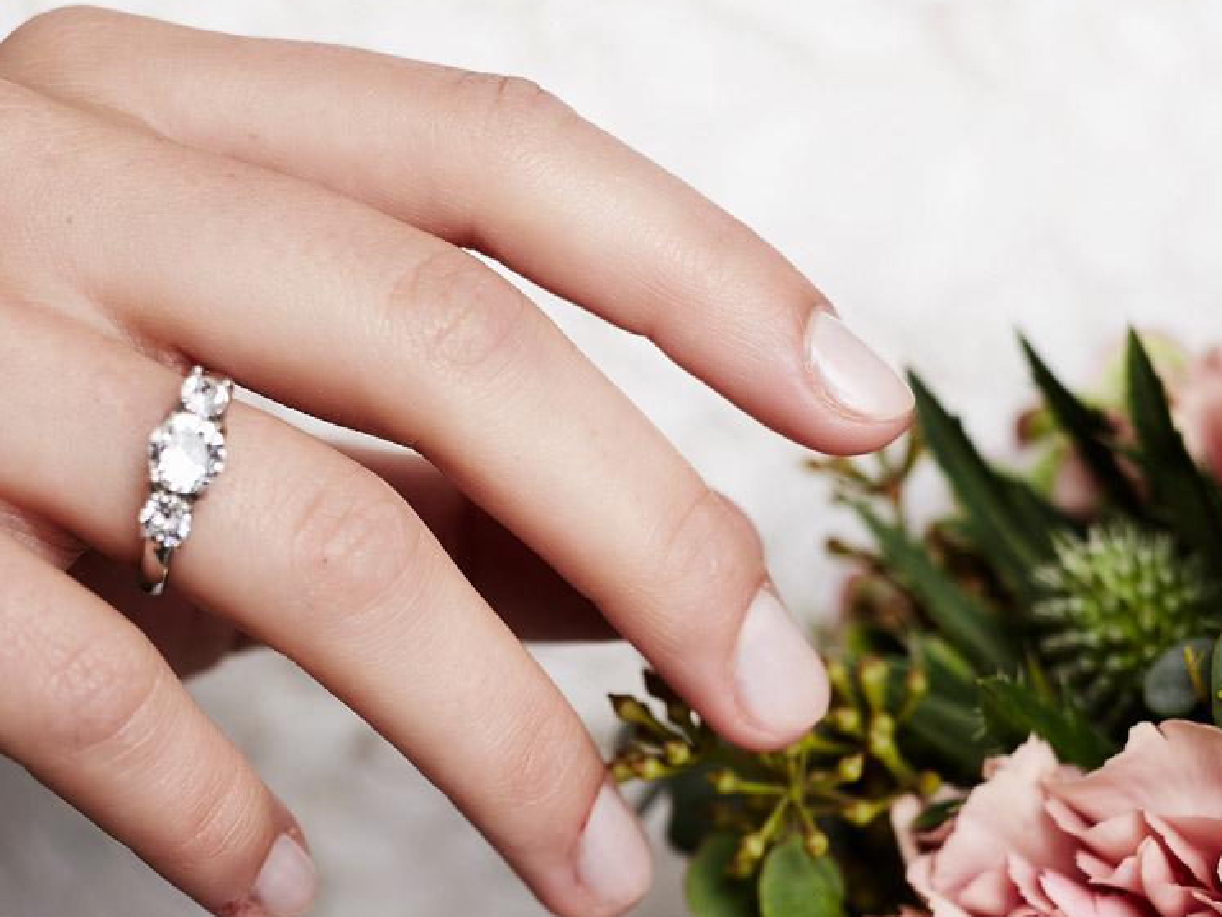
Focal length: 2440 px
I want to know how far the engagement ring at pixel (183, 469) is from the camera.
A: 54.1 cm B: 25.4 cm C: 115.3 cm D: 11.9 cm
B
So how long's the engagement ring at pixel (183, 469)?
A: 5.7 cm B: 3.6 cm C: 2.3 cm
C
